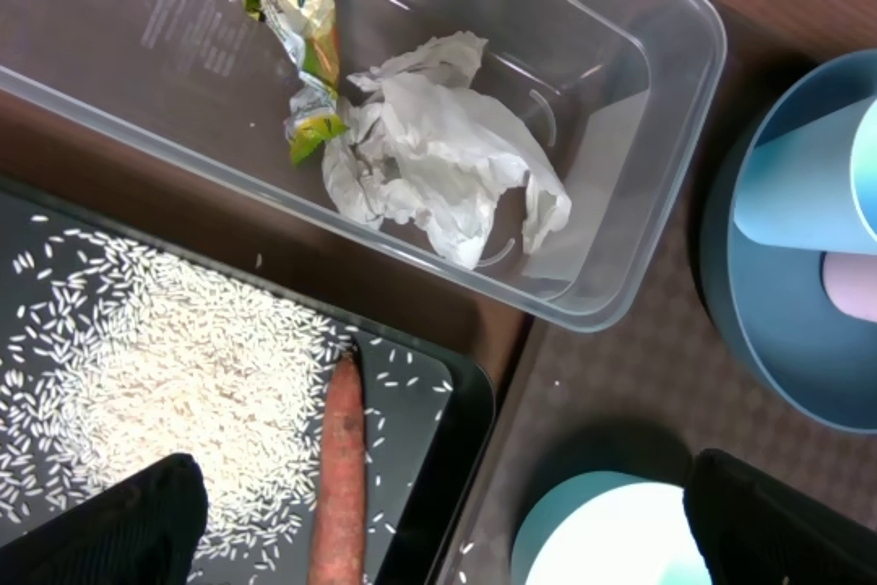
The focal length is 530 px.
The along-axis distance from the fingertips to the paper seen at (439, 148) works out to 15cm.
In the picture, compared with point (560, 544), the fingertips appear higher.
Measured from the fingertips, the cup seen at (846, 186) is 24cm away.
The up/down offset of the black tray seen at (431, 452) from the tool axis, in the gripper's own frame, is 12cm down.
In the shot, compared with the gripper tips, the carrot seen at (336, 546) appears lower.
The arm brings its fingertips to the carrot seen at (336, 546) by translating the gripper 5cm to the left, 14cm down and 10cm forward.
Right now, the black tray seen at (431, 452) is 19cm from the gripper tips.
